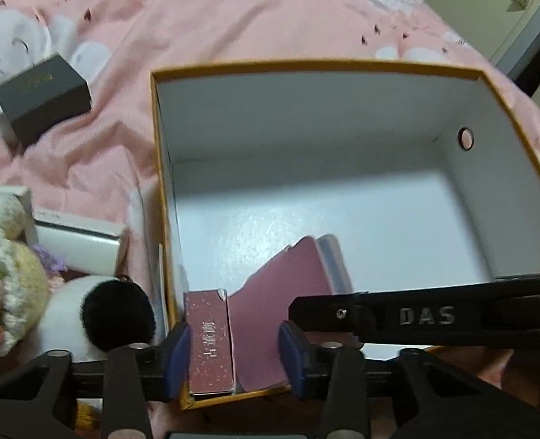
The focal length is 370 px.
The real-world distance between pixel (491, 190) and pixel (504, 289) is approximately 27.1 centimetres.
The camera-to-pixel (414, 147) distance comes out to 38.5 centimetres.
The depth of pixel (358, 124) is 34.2 centimetres.
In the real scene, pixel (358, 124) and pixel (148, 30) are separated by 23.9 centimetres, point to point.
